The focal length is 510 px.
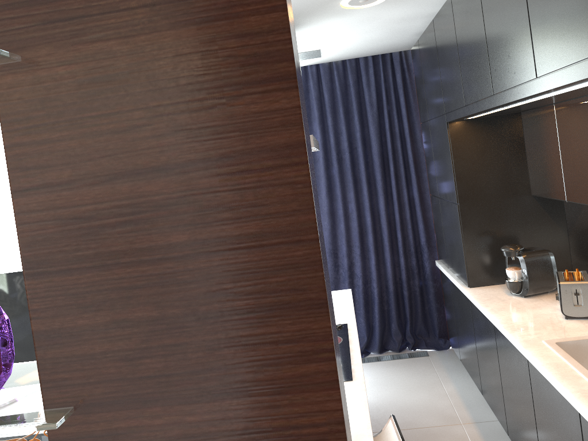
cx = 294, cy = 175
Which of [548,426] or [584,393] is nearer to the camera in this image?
[584,393]

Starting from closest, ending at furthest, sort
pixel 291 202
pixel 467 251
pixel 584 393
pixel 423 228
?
1. pixel 291 202
2. pixel 584 393
3. pixel 467 251
4. pixel 423 228

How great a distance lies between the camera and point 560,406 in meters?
2.05

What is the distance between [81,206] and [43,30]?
0.53ft

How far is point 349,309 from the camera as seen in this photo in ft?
10.7

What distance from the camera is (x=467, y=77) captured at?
2.72 meters

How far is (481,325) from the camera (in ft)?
10.3

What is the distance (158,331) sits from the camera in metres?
0.46

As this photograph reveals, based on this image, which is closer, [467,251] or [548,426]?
[548,426]

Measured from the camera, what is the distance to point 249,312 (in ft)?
1.48

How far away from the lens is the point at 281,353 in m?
0.45

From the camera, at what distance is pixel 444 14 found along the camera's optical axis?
9.85ft

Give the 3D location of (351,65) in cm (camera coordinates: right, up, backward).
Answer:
(49, 93, -432)

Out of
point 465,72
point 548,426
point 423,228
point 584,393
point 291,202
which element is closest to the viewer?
point 291,202

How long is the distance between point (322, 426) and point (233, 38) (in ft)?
1.15

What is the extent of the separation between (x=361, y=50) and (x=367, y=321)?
2298 millimetres

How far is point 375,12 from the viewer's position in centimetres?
298

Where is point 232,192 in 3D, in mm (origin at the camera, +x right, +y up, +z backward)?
(-54, -15, -449)

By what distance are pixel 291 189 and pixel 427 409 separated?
135 inches

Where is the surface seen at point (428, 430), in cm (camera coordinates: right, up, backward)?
(83, -157, -311)

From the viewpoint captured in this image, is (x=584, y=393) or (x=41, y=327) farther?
(x=584, y=393)

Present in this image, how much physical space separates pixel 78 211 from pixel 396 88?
163 inches

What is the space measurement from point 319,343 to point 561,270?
3.37m
